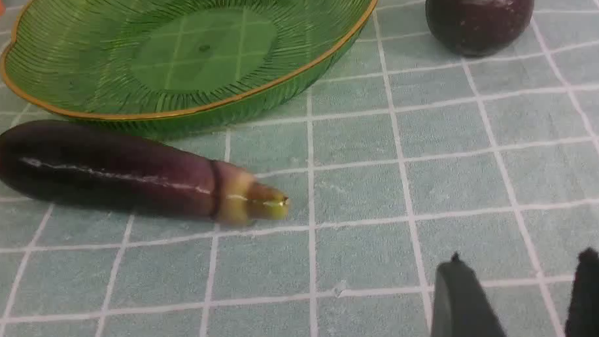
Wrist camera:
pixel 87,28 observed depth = 45.1 centimeters
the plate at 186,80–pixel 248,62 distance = 4.3 centimeters
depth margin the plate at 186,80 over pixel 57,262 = 10.2 centimeters
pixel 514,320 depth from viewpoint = 23.9 centimeters
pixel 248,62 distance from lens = 40.4 centimeters
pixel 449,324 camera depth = 9.0 centimeters
